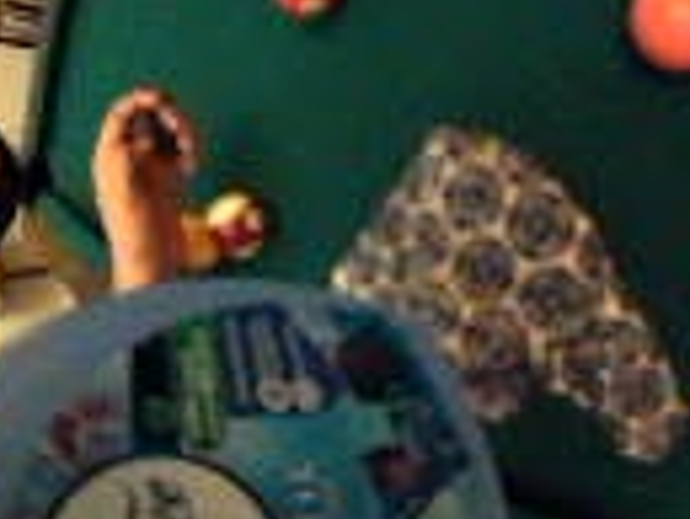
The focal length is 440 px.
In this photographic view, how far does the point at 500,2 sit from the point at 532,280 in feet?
0.649

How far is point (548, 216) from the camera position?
0.707 feet

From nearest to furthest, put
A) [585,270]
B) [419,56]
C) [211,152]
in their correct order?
1. [585,270]
2. [419,56]
3. [211,152]

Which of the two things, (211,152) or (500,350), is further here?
(211,152)

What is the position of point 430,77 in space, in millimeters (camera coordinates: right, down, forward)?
(66, -134, 304)

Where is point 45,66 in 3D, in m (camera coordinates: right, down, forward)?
(-0.623, -0.366, 0.699)

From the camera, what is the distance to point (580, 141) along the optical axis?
0.253 meters

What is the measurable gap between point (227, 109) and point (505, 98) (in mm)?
284

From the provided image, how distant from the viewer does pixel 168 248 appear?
32.9 cm

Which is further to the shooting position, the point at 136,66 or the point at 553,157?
the point at 136,66

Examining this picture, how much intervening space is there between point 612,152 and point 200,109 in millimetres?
408

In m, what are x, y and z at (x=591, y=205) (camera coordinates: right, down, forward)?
(0.159, -0.028, 0.255)

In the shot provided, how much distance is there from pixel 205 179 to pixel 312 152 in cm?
15.1

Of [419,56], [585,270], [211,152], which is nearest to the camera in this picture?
[585,270]

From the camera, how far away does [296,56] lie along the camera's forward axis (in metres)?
0.368

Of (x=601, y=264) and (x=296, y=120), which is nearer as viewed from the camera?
(x=601, y=264)

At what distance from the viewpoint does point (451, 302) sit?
0.254m

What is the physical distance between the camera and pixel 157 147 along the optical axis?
35.3 centimetres

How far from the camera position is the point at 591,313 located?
0.215 m

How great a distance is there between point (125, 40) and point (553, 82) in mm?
600

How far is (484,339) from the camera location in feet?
0.813

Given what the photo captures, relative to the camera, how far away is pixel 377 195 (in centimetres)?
34.2

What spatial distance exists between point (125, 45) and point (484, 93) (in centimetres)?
54.5
